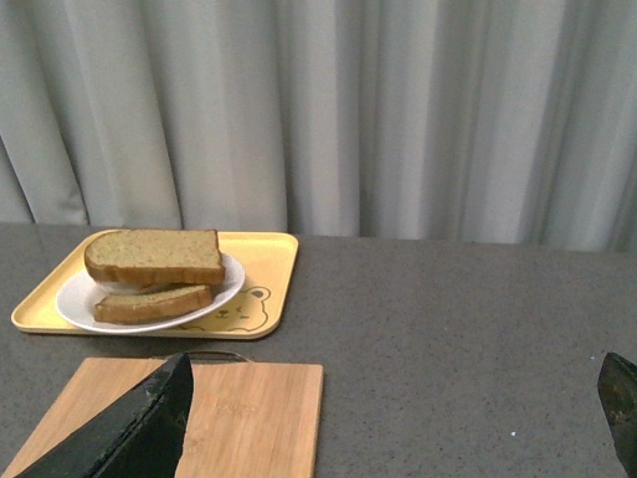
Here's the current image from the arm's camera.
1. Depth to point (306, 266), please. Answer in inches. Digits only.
26.6
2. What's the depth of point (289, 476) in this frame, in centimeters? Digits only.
36.8
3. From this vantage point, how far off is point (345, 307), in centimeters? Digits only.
58.9
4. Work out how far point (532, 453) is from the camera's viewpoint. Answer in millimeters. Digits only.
398
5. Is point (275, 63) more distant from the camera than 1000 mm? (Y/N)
N
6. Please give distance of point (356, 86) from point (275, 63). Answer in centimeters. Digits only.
10.9
